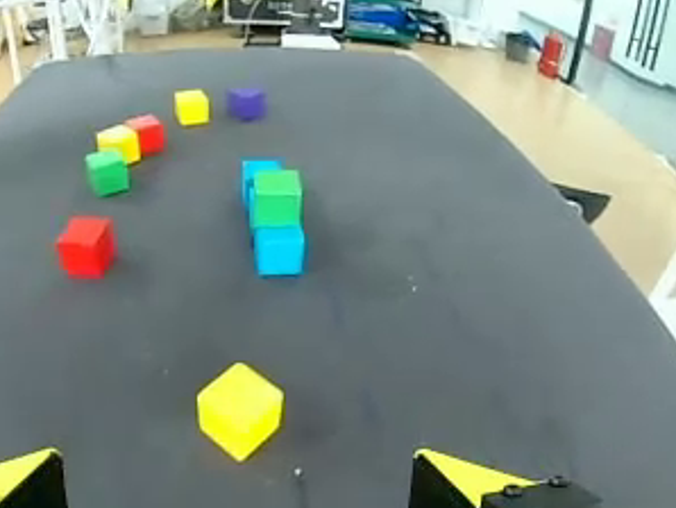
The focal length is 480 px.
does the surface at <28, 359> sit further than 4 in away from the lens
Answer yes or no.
Yes
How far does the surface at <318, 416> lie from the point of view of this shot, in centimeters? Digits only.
24.5
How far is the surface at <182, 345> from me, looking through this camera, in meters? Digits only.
0.269
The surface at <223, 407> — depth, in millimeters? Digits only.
207
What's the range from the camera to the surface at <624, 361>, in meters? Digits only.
0.307
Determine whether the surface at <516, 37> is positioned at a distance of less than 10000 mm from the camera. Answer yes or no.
Yes
